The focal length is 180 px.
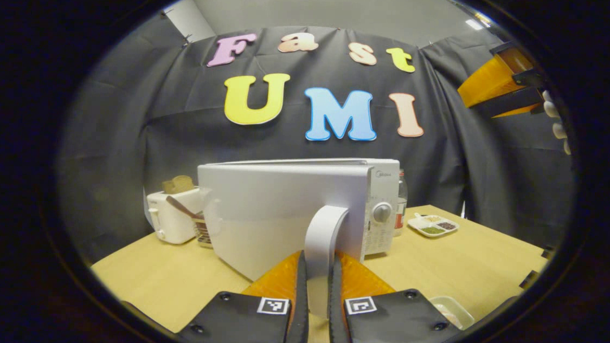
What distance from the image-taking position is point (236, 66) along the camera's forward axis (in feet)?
2.529

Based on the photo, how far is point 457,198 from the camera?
784mm

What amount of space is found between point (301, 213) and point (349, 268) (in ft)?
0.209

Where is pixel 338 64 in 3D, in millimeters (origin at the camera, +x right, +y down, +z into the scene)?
(179, -706, 814)

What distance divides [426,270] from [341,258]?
0.344 meters

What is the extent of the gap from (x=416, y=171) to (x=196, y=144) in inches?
45.02

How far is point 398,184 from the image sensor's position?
341mm

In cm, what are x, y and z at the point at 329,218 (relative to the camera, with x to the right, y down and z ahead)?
(1.7, 3.7, 11.6)

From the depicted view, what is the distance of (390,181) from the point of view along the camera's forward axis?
338 millimetres

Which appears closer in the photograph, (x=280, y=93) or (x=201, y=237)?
(x=201, y=237)

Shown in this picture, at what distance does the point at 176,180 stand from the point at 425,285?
29.63 inches

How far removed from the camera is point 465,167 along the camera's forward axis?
76.3 centimetres

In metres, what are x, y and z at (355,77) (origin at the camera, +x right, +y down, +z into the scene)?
(0.279, -0.607, 0.819)

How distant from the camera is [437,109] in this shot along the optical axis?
0.806m

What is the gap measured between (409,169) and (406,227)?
41.8cm

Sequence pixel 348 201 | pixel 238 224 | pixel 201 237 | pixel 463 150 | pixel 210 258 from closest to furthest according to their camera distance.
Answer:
pixel 348 201
pixel 238 224
pixel 210 258
pixel 201 237
pixel 463 150

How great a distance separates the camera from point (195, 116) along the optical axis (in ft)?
2.334

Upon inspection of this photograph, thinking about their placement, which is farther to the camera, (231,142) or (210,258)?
(231,142)

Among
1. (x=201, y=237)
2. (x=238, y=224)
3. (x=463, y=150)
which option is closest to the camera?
(x=238, y=224)

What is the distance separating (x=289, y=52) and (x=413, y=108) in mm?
836

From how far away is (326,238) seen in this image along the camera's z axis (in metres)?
0.106

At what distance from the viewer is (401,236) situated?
0.463 metres
